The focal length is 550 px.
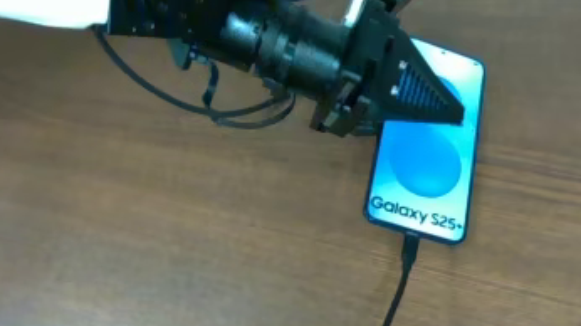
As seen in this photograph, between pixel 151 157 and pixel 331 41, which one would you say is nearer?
pixel 331 41

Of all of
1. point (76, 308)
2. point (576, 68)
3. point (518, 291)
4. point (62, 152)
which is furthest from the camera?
point (62, 152)

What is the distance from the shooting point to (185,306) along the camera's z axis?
0.449 m

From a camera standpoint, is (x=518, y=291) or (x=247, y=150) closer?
(x=518, y=291)

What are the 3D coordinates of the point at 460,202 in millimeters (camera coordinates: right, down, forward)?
(124, 28, 384)

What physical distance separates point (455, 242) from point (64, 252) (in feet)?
1.201

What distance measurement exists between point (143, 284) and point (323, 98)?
22.8 cm

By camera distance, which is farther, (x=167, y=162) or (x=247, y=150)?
(x=167, y=162)

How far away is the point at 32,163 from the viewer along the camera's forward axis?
0.624m

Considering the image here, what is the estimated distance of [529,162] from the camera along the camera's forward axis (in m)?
0.384

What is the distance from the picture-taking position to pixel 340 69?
367 millimetres

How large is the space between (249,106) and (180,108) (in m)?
0.081

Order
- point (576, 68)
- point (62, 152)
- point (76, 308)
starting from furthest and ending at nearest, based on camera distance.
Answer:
point (62, 152) > point (76, 308) > point (576, 68)

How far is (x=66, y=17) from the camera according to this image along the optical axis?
0.292 m

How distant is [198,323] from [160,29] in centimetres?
22.9

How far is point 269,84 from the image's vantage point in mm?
394

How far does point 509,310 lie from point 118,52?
0.515 meters

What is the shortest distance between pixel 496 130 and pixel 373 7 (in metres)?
0.134

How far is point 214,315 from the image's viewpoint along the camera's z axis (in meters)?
0.434

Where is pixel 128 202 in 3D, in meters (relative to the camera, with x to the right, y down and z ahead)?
(-0.150, 0.038, 0.536)

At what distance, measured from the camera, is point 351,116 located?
1.268 feet

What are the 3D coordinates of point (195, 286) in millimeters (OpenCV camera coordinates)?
(-76, 102, 455)

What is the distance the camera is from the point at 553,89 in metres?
0.405
